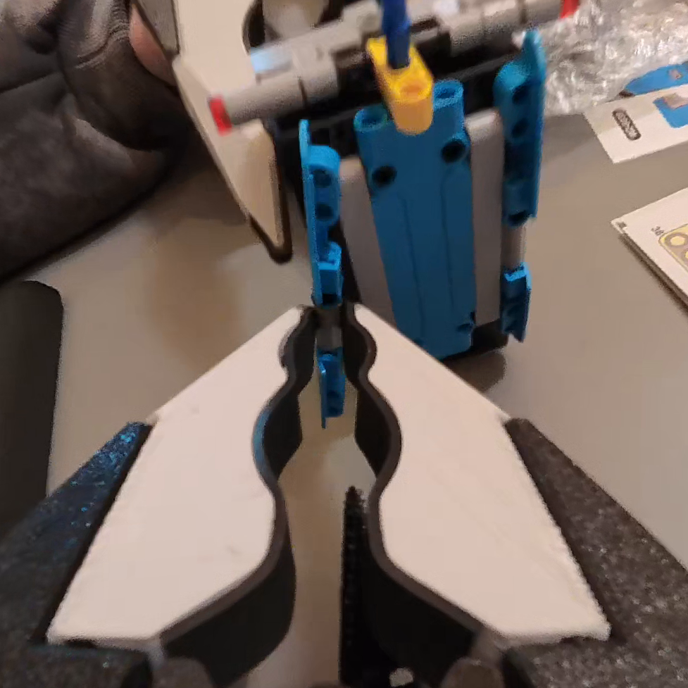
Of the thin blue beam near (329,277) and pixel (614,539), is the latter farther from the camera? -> no
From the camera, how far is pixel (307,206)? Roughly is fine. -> approx. 12 cm
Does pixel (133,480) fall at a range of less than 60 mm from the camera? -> no
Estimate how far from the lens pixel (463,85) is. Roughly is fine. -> approx. 13 cm
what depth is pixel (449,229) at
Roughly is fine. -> approx. 14 cm
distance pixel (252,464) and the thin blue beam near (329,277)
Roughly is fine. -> approx. 6 cm
